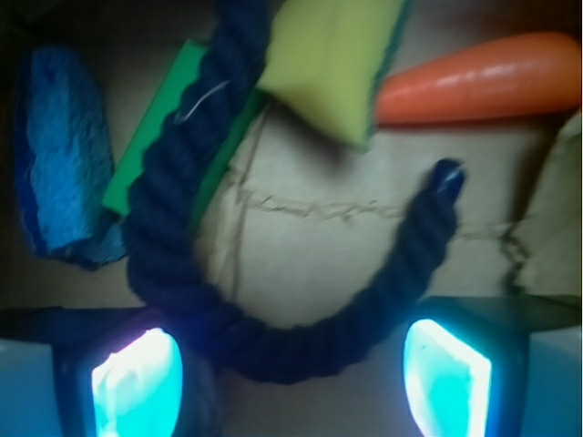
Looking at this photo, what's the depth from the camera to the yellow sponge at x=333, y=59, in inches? 3.0 in
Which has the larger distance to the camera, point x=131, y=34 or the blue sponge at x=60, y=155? point x=131, y=34
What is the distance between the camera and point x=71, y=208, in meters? 0.084 m
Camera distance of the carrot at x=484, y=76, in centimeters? 9.2 cm
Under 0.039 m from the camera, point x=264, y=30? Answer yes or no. no
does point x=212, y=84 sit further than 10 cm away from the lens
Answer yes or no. no
